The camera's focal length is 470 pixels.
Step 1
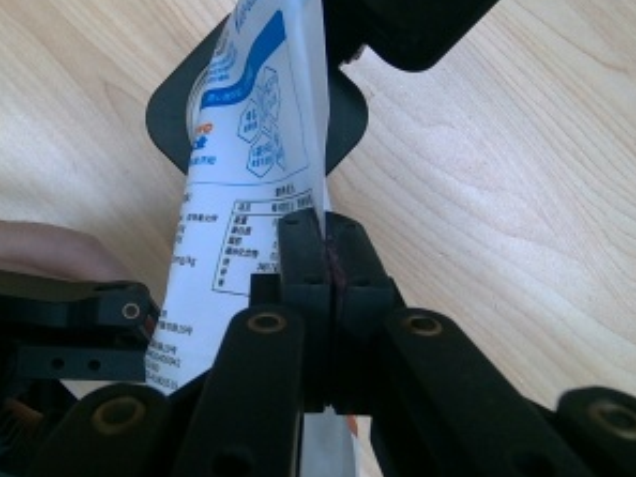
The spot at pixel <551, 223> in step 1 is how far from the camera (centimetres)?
The spot at pixel <551, 223> in step 1 sits 28.3 cm from the camera.
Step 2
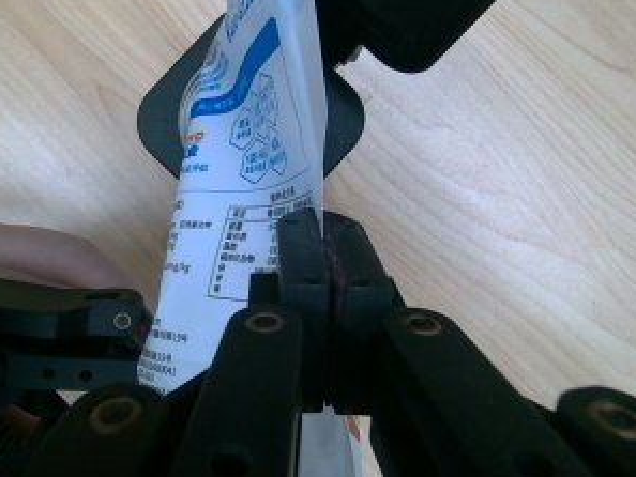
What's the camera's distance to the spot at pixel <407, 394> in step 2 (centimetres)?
From where the picture was taken, the spot at pixel <407, 394> in step 2 is about 6.5 cm away.
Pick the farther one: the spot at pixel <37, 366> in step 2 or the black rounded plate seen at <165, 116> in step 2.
Of the spot at pixel <37, 366> in step 2 and the black rounded plate seen at <165, 116> in step 2, the one sitting further away is the black rounded plate seen at <165, 116> in step 2.
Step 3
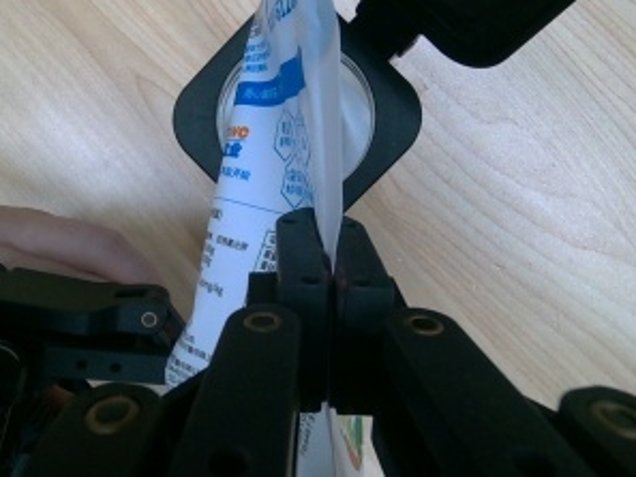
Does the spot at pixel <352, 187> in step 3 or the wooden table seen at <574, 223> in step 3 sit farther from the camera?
Seen from the camera, of the spot at pixel <352, 187> in step 3 and the wooden table seen at <574, 223> in step 3 the further one is the wooden table seen at <574, 223> in step 3.
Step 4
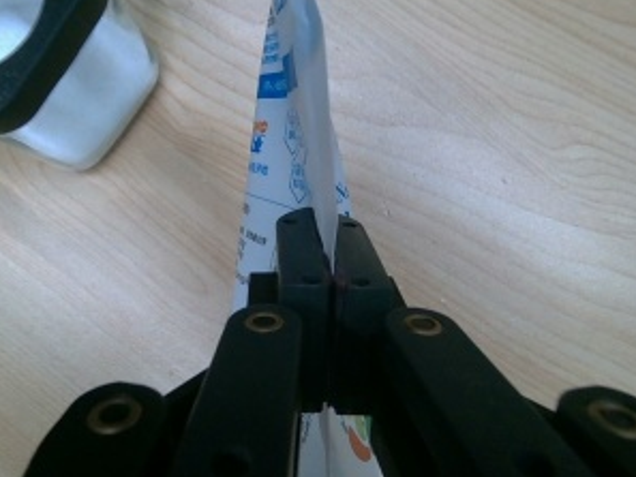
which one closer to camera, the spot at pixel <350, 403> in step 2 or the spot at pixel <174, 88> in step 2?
Depth-wise, of the spot at pixel <350, 403> in step 2 and the spot at pixel <174, 88> in step 2, the nearer is the spot at pixel <350, 403> in step 2.
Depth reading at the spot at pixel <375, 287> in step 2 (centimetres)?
From the lens, the spot at pixel <375, 287> in step 2 is about 7.9 cm away.
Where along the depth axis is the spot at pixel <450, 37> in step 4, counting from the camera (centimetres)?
The z-distance from the camera to the spot at pixel <450, 37> in step 4 is 22.9 cm.
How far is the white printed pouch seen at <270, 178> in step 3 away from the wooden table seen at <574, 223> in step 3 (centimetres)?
The Euclidean distance from the white printed pouch seen at <270, 178> in step 3 to the wooden table seen at <574, 223> in step 3 measures 19.4 cm.
